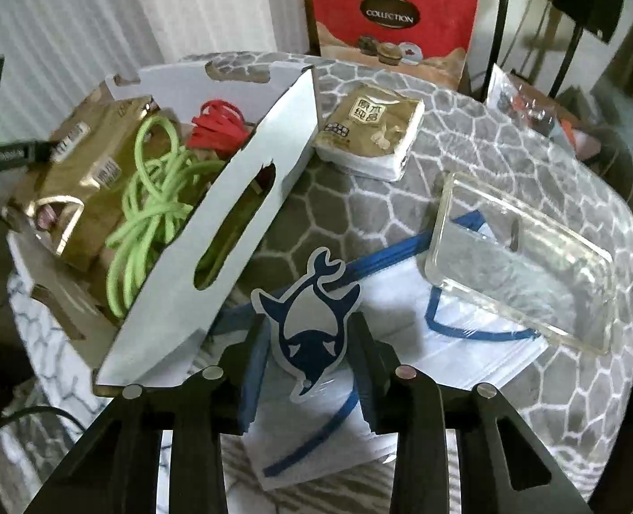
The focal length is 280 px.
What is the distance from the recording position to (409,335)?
12.3 cm

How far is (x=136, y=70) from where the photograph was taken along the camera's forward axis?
1.015 ft

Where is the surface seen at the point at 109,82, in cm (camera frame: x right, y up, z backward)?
(-21.5, 18.1, -18.1)

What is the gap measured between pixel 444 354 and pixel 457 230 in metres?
0.070

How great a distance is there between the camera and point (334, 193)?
16.1 cm

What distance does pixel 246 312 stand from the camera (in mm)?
137

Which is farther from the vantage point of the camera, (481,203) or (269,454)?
(481,203)

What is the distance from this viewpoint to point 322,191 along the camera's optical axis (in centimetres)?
16.2

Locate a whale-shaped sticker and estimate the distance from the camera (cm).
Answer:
(310, 311), 13.0 cm

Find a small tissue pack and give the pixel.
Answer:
(372, 132)

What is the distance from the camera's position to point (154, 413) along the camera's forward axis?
6.1 cm

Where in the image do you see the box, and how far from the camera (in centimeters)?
[225, 186], 9.9 centimeters

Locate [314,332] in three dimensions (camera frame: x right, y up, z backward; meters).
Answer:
(-0.001, -0.035, -0.126)

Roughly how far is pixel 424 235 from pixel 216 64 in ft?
0.978

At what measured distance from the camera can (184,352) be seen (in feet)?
0.375

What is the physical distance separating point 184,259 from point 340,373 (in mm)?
84

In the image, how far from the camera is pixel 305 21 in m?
0.496

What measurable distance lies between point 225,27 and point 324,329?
500 mm

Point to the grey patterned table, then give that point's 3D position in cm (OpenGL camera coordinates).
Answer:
(470, 141), at (11.7, 8.5, -17.0)

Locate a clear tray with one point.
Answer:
[525, 261]

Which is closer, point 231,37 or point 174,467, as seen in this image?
point 174,467

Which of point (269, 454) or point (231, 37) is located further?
point (231, 37)
